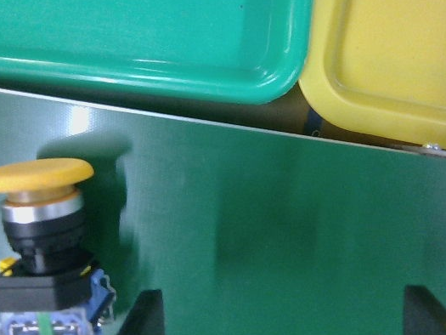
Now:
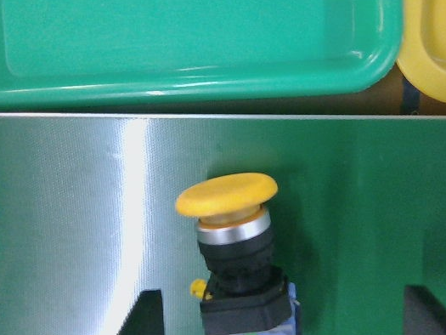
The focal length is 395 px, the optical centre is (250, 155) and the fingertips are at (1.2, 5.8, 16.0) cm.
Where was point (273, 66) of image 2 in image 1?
[186, 67]
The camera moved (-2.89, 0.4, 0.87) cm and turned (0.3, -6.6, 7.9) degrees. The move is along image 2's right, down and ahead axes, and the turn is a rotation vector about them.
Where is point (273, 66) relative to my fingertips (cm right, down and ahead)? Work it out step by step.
Match in image 1: (186, 67)
Lens distortion: small
With the camera's turn undone = (186, 67) rotated by (-0.3, 6.6, -7.9) degrees = (221, 77)
Shift in x = 221 − 273 = -52 px
Pixels from centre = 221 − 250 = -29 px
Depth = (focal length × move right − pixels from centre × move ahead) / shift = (395 × (-2.89) − (-29) × 0.87) / (-52) = (-1141.55 − (-25.23)) / (-52) = -1116.32 / (-52) = 21.5 cm
Right of the camera = (x − centre x) × depth / focal length = (273 − 250) × 21.5 / 395 = 1.3 cm
Down from the camera = (y − centre y) × depth / focal length = (66 − 155) × 21.5 / 395 = -4.8 cm
From the fingertips = (right, down, depth) − fingertips = (1.3, -4.8, 21.5) − (1.2, 5.8, 16.0) = (0.1, -10.6, 5.5) cm
Between the fingers? no
